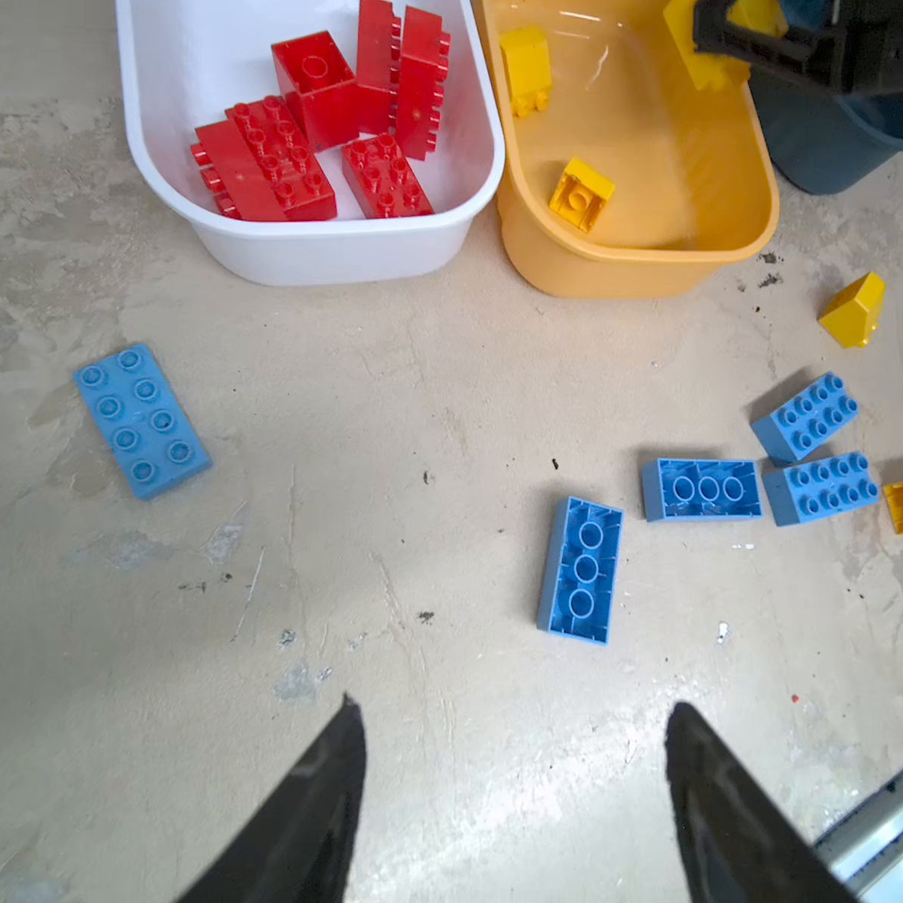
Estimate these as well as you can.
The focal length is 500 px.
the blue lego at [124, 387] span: 6.6cm.
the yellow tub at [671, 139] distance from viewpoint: 36.6cm.
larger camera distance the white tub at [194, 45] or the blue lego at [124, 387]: The white tub.
